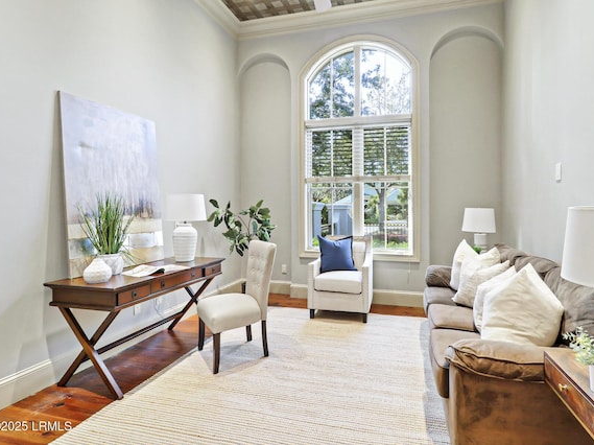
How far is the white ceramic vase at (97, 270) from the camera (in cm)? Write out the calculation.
Opposite edges: (82, 274), (112, 274)
Physical size ≈ 20.8 cm
Size in pixels = 112 - 82 = 30 px
Focal length ≈ 340 px
Distance = focal length * physical size / size in pixels = 340 * 20.8 / 30 = 235.7 cm
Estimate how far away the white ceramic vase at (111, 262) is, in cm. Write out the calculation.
Opposite edges: (97, 257), (123, 257)
Physical size ≈ 19.2 cm
Size in pixels = 123 - 97 = 26 px
Distance = focal length * physical size / size in pixels = 340 * 19.2 / 26 = 251.1 cm
